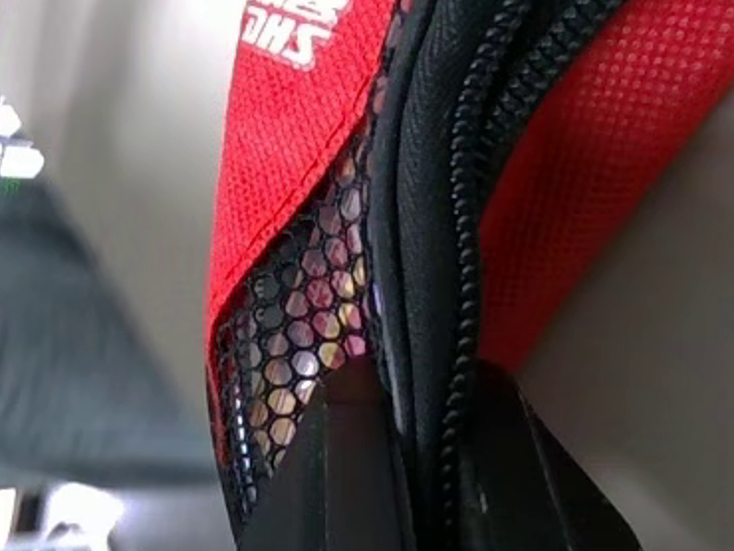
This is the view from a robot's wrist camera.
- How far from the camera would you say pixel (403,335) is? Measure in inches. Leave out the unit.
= 2.9
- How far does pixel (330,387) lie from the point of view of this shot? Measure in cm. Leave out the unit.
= 7.8
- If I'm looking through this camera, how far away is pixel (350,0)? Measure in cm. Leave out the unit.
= 11.2
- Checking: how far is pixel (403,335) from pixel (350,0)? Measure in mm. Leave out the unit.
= 59
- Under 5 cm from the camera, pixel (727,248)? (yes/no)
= No
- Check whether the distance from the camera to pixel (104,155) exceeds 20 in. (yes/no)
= No
